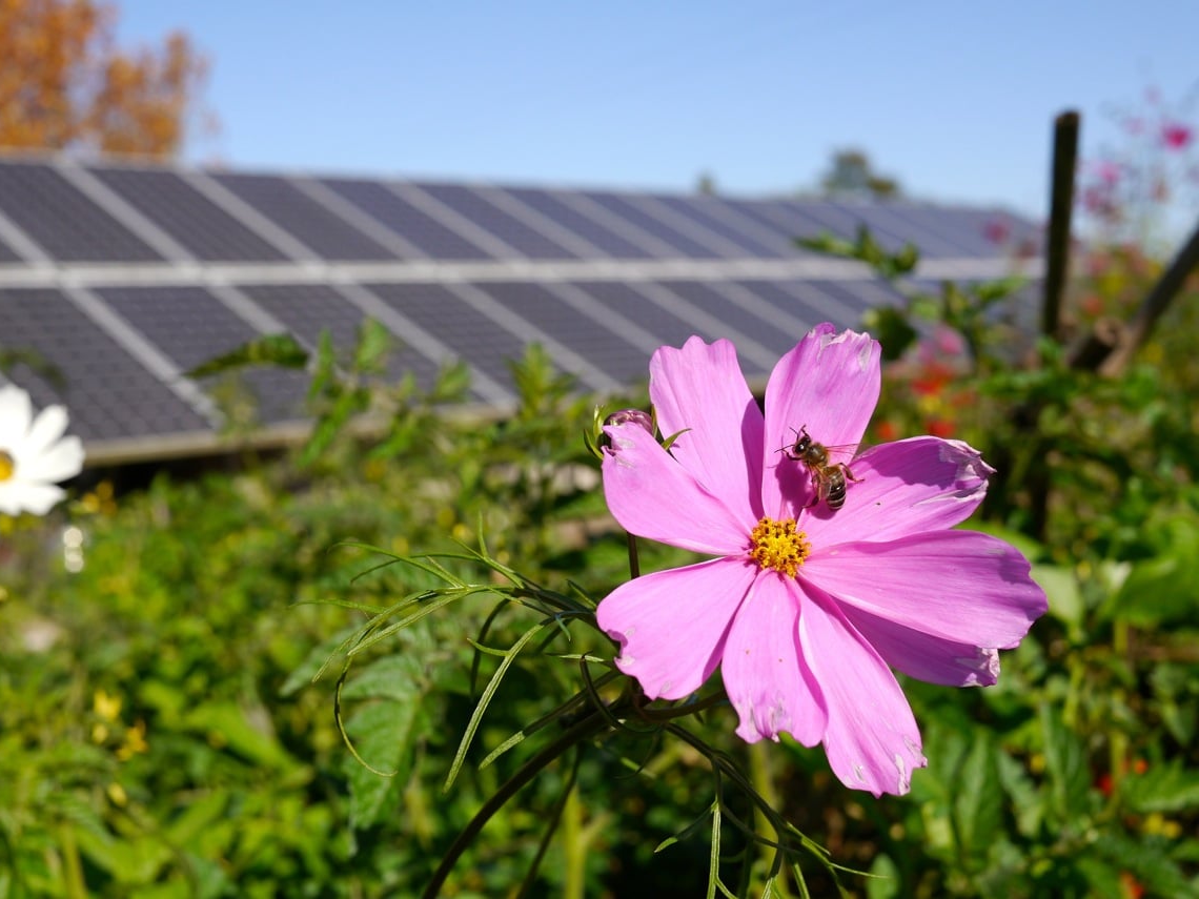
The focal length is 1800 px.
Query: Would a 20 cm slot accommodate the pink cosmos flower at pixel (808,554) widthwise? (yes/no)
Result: yes
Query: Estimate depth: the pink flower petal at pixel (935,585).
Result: 0.274 m
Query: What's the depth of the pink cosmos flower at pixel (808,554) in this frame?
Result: 0.281 m
